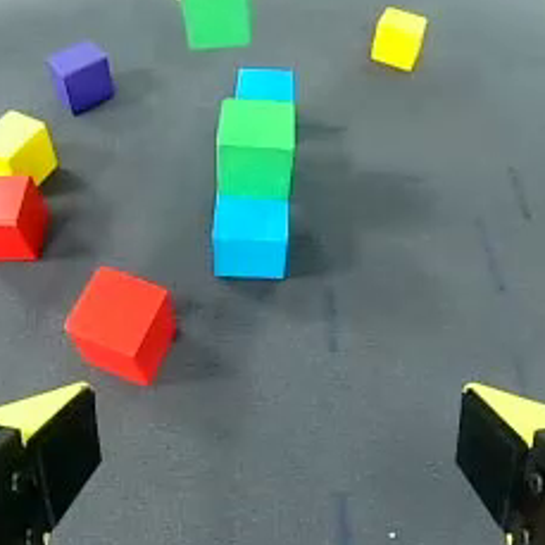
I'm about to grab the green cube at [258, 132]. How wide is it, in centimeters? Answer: To grasp the green cube at [258, 132], the gripper must open about 2.9 cm.
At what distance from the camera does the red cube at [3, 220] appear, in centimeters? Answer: The camera sees the red cube at [3, 220] at a depth of 19.1 cm.
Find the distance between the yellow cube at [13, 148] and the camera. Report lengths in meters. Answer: Measured from the camera, the yellow cube at [13, 148] is 0.218 m away.
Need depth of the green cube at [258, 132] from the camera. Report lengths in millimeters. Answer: The green cube at [258, 132] lies at roughly 192 mm from the camera.
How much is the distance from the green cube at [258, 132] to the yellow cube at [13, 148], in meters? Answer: The distance from the green cube at [258, 132] to the yellow cube at [13, 148] is 0.127 m.
